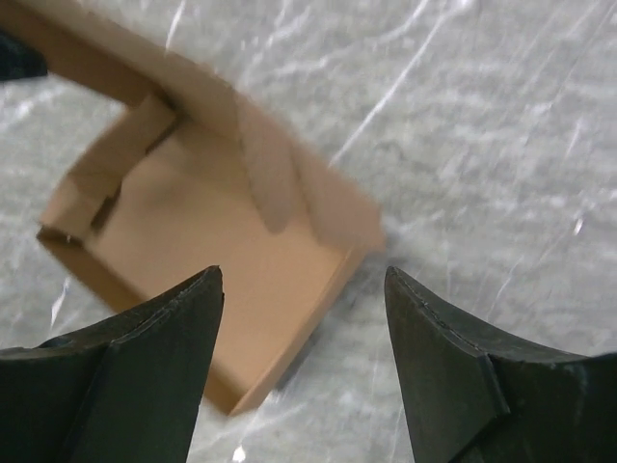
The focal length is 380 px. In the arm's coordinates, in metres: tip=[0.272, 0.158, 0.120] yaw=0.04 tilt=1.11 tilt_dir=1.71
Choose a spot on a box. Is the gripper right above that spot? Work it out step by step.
Box: pixel (222, 242)
Going straight down, the gripper lands at: (334, 290)
Error right in the picture ≈ -0.083 m
Error up in the picture ≈ 0.034 m
Picture right, in the arm's axes = (cos(yaw), sin(yaw)) = (cos(0.04), sin(0.04)) = (0.999, 0.040)
Picture up, in the arm's axes = (-sin(yaw), cos(yaw)) = (-0.040, 0.999)
Move = error right * picture right + error up * picture up = -0.083 * (0.999, 0.040) + 0.034 * (-0.040, 0.999) = (-0.084, 0.031) m
New position = tip + move = (0.272, 0.158) + (-0.084, 0.031) = (0.188, 0.189) m
Distance to move = sqrt((-0.084)^2 + 0.031^2) = 0.090 m
Lined up (within 0.02 m)? 0.090 >= 0.02, so no
